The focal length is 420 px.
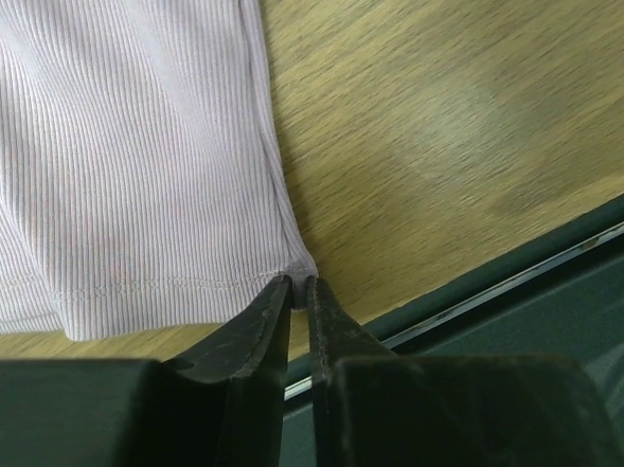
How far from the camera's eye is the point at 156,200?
144 millimetres

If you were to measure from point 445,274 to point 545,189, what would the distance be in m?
0.04

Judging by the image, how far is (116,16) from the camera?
124 millimetres

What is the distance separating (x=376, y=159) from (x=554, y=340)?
0.10 metres

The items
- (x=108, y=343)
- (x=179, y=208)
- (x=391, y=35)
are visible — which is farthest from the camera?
(x=108, y=343)

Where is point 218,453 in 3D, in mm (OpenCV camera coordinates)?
(-13, 30, 56)

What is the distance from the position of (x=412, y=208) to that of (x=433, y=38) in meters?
0.05

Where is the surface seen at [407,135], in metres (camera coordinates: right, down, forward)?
(0.031, -0.032, 0.133)

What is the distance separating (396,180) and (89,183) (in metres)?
0.10

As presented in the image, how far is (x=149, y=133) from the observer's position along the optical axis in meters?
0.14

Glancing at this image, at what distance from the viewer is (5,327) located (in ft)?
0.53

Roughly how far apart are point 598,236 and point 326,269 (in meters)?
0.10

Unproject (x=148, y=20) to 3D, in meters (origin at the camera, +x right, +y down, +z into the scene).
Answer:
(-0.049, -0.063, 0.124)

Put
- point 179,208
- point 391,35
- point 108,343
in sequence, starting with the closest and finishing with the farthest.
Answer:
1. point 391,35
2. point 179,208
3. point 108,343

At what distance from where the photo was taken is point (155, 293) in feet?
0.50

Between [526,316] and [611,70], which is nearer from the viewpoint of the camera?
[611,70]

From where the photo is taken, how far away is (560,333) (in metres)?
0.16

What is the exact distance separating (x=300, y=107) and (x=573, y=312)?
127 millimetres

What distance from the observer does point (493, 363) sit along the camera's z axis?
0.03m

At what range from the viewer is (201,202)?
0.469 feet

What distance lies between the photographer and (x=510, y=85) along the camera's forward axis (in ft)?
0.41

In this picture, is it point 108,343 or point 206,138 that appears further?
point 108,343

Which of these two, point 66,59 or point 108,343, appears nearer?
point 66,59
